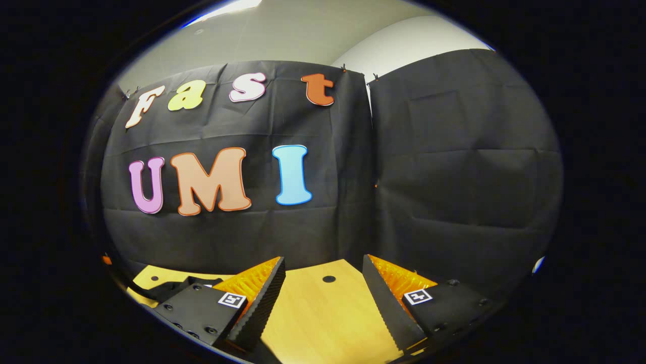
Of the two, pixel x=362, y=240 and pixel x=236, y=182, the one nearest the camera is pixel x=236, y=182.
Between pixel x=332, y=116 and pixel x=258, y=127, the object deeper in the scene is pixel x=332, y=116.
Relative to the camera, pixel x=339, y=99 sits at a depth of 837 millimeters.
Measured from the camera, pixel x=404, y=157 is 799 millimeters away.
